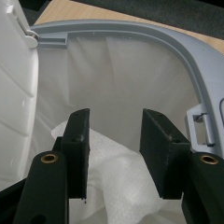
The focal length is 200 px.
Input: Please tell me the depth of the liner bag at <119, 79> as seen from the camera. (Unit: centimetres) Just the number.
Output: 20.9
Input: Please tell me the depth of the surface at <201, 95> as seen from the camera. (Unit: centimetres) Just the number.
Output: 14.4
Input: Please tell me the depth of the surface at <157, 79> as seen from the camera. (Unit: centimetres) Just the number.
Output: 18.9
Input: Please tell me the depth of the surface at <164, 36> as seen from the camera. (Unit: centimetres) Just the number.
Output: 16.4
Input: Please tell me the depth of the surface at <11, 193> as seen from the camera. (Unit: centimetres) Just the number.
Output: 6.1
